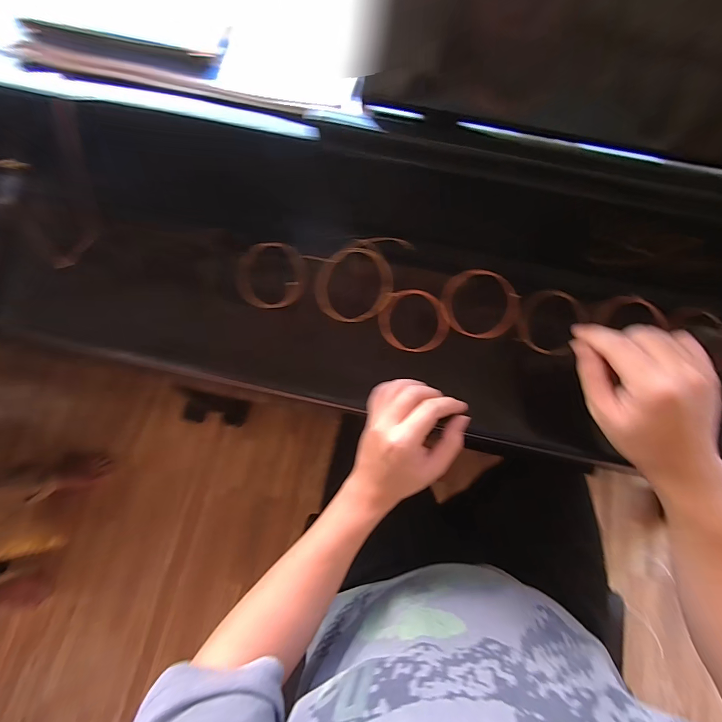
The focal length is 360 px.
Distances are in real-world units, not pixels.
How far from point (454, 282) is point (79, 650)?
4.448 ft

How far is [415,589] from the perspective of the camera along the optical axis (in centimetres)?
36.5

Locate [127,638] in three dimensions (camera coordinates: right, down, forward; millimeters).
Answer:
(-636, 766, 978)

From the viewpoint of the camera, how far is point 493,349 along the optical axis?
1.482 ft

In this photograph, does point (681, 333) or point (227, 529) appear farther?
point (227, 529)

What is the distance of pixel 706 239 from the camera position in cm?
31.0

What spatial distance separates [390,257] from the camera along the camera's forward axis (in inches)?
16.96

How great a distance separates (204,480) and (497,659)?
1001mm

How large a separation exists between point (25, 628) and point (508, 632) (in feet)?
4.379

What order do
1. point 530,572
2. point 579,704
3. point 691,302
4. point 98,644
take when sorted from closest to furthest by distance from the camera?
point 579,704, point 691,302, point 530,572, point 98,644

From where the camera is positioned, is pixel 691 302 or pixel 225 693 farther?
pixel 691 302

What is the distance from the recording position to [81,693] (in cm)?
94.7

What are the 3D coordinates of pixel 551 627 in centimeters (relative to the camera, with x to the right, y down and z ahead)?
(18.5, 25.9, 32.1)

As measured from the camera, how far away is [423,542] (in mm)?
548

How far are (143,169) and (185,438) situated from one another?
2.693ft

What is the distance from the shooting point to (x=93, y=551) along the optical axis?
1.041 metres

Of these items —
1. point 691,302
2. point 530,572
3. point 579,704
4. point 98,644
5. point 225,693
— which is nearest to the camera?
point 579,704

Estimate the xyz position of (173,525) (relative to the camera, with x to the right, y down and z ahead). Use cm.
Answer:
(-53.1, 47.4, 102.5)

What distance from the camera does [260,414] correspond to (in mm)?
1093

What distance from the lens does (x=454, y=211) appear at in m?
0.377

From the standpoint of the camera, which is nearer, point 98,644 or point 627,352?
point 627,352

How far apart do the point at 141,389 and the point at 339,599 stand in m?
0.921

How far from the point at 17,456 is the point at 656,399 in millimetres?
1551
